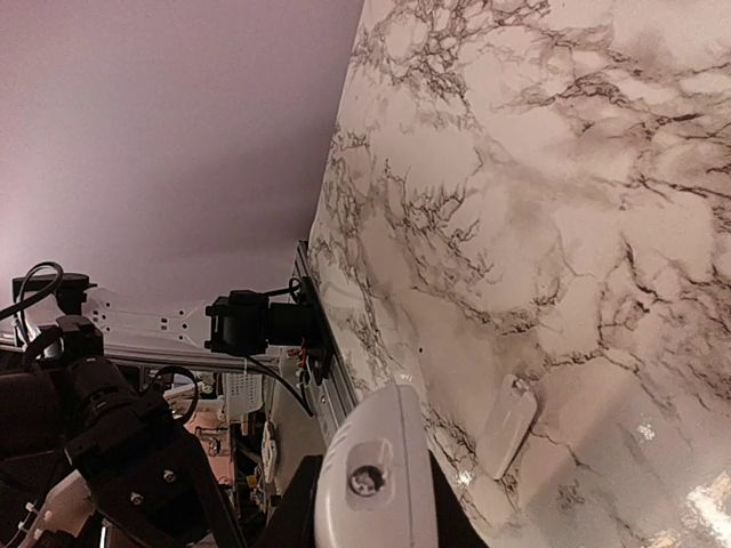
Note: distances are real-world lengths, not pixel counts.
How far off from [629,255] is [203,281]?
0.707m

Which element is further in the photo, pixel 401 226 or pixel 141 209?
pixel 141 209

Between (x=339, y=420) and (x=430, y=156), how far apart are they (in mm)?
308

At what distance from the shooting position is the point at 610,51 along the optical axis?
0.439ft

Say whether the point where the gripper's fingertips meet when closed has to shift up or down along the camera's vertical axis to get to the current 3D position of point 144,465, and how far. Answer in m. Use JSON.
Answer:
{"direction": "down", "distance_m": 0.045}

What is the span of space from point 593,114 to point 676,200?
59mm

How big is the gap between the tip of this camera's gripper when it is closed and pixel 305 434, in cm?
53.9

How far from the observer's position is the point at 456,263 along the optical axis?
0.823 feet

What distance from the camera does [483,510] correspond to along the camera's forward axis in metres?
0.190

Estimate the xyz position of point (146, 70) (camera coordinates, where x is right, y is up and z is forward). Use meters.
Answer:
(-0.340, 0.326, 0.519)

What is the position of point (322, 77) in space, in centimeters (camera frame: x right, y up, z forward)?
(-5.6, 32.2, 59.7)

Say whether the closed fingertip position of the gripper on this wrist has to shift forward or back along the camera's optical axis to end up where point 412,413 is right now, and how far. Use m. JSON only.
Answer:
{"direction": "back", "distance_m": 0.028}

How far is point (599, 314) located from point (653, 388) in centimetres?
4.0

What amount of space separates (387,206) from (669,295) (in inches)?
10.87

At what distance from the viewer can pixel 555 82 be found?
0.554 ft

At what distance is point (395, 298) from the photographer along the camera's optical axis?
1.085ft

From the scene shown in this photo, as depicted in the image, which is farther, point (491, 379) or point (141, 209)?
point (141, 209)

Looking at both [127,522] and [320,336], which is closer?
[127,522]

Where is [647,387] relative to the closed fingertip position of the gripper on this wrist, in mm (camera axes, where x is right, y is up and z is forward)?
(107, 8, 21)

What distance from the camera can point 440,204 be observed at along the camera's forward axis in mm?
274

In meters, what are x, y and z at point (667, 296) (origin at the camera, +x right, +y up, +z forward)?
(0.113, -0.009, 0.112)

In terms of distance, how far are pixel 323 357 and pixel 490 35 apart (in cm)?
40.0

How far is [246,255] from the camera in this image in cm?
71.1

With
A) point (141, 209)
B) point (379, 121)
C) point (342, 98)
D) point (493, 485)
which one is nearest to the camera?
point (493, 485)

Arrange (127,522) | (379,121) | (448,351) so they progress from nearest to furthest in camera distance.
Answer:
(127,522), (448,351), (379,121)

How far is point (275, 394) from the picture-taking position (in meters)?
0.876

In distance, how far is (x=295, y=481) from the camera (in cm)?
7.7
